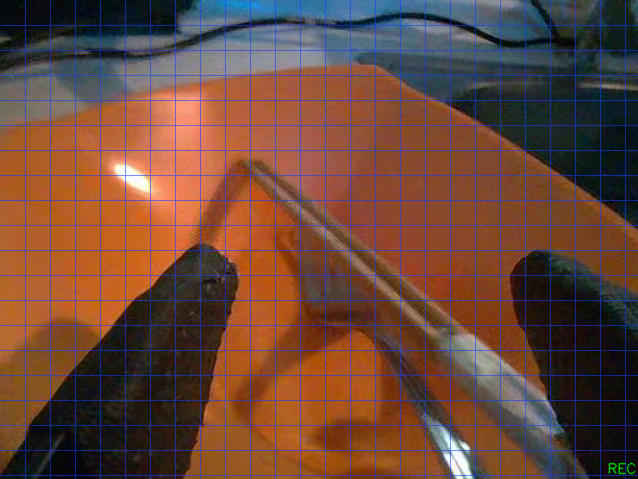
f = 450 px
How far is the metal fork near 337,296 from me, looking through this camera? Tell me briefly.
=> 169mm, roughly.
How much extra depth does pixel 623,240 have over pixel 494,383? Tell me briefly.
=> It's 46mm farther away.
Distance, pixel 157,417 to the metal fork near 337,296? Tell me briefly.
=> About 109mm apart.
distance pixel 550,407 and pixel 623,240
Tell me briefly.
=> I get 84mm.
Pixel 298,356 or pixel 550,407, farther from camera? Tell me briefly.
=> The farther one is pixel 298,356.
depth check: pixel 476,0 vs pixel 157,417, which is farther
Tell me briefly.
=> Pixel 476,0 is farther.
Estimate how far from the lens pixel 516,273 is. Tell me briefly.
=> 98mm from the camera.
